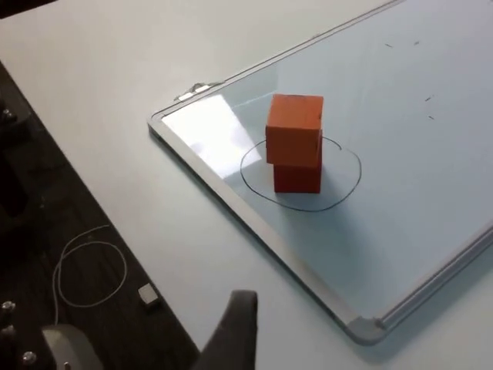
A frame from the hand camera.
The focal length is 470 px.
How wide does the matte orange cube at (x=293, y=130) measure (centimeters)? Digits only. 5.1
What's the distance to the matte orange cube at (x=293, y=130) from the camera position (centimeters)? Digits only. 43.6
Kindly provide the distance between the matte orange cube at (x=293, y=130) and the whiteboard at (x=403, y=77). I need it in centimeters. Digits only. 29.1
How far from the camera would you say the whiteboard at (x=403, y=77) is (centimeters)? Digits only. 64.8
